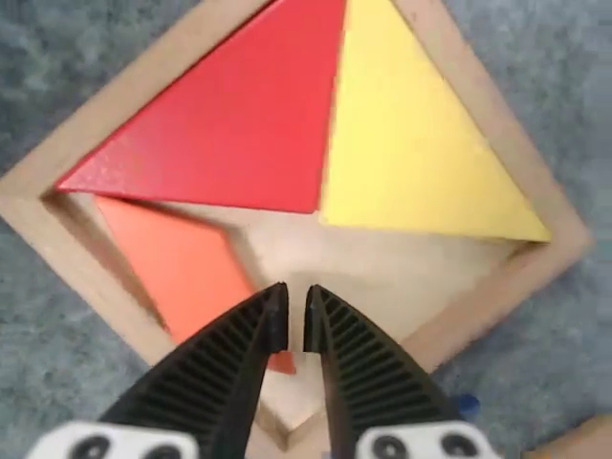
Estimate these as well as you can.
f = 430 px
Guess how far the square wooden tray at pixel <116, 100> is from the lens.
Looks like 11.3 centimeters.
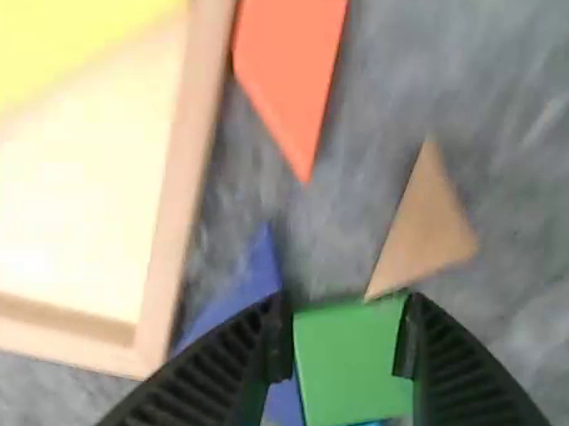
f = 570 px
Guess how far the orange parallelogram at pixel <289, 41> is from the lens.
Looks like 14.3 centimeters.
